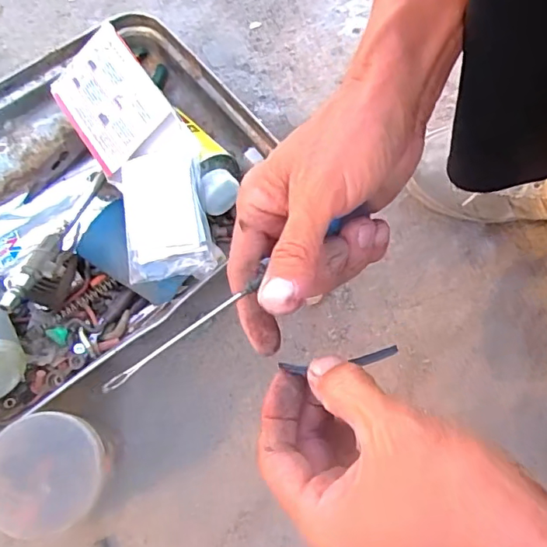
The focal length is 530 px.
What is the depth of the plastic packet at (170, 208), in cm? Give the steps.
Edge pixels: (163, 149), (179, 275)
Real size ≈ 10.6 cm
Size in pixels = √((179 - 163)² + (275 - 149)²) = 127 px
Distance = focal length × real size / size in pixels = 530 × 10.6 / 127 = 44.2 cm
